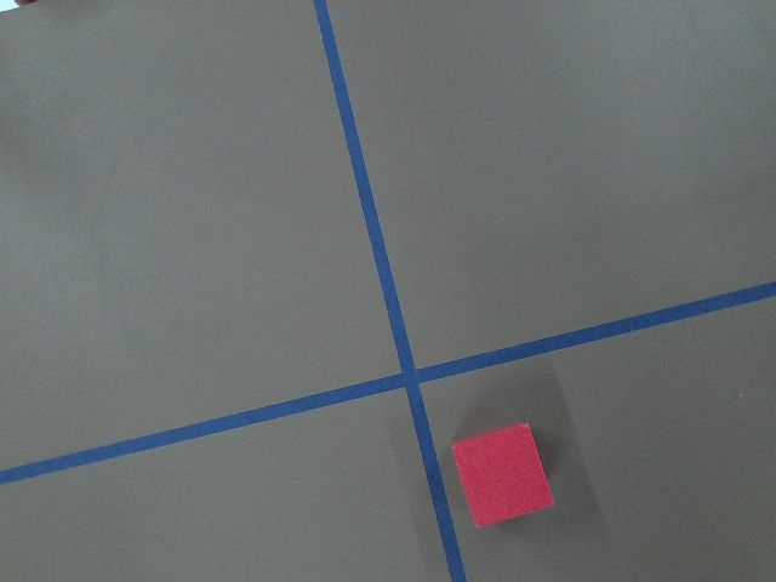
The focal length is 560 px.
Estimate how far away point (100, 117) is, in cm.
46.9
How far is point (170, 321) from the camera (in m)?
0.432
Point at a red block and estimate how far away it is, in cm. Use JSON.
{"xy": [500, 463], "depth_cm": 34.0}
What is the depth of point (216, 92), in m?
0.462
